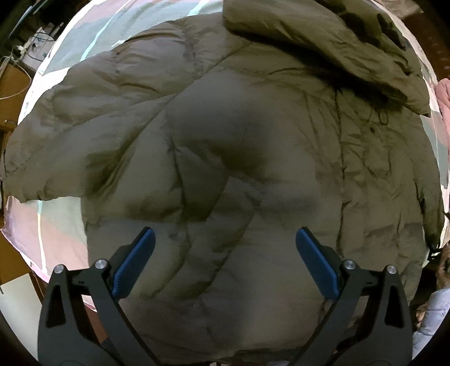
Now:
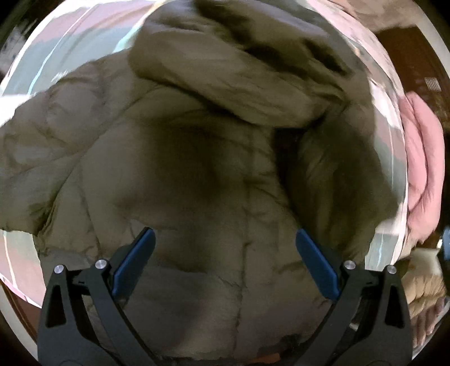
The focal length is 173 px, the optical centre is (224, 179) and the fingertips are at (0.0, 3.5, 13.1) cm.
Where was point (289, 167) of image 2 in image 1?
[368, 133]
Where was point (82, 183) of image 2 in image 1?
[171, 129]
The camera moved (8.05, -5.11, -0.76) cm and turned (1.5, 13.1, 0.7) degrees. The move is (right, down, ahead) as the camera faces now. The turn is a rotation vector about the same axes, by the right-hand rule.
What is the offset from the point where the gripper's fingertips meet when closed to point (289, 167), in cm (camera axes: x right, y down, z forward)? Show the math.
Match in image 1: (368, 133)
Lens distortion: too large to triangulate
Estimated depth ≈ 24.6 cm
Right of the camera ≈ 9.7 cm
Down from the camera ≈ -1.7 cm
Offset = (right, down, depth) − fingertips = (9.7, -1.7, 24.6) − (0.0, 3.5, 13.1) = (9.7, -5.2, 11.5) cm
Between the fingers? no
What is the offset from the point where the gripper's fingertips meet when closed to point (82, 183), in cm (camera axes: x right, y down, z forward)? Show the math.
Match in image 1: (171, 129)
Lens distortion: too large to triangulate
Estimated depth ≈ 15.6 cm
Right of the camera ≈ -17.1 cm
Down from the camera ≈ 0.6 cm
Offset = (right, down, depth) − fingertips = (-17.1, 0.6, 15.6) − (0.0, 3.5, 13.1) = (-17.1, -2.9, 2.5) cm
Between the fingers? no
